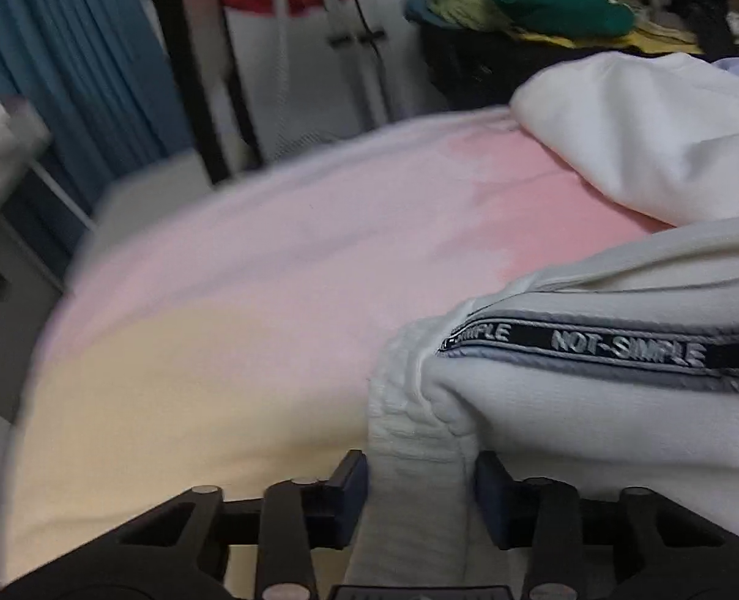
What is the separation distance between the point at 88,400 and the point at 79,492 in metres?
0.043

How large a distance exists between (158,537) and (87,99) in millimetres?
1679

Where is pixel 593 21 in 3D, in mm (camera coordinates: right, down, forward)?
(479, -660, 816)

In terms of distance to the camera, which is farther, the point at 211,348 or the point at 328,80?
the point at 328,80

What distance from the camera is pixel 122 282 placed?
22.5cm

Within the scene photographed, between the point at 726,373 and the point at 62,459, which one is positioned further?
the point at 62,459

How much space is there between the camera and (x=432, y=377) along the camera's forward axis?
120mm

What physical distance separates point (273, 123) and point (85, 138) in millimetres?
699

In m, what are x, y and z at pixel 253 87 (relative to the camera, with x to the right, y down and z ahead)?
(-0.381, -0.682, 1.325)

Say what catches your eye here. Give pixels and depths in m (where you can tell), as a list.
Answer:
- pastel bed cover (265, 246)
- white garment (694, 417): 0.085 m

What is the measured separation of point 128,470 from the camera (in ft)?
0.502

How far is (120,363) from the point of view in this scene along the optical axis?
0.611ft

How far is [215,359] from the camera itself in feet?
0.568

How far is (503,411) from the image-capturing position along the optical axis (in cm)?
10.9

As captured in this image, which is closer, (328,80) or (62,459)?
(62,459)

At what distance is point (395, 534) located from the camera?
103 millimetres

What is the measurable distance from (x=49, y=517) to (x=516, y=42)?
1.148m

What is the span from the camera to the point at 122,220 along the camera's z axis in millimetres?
943
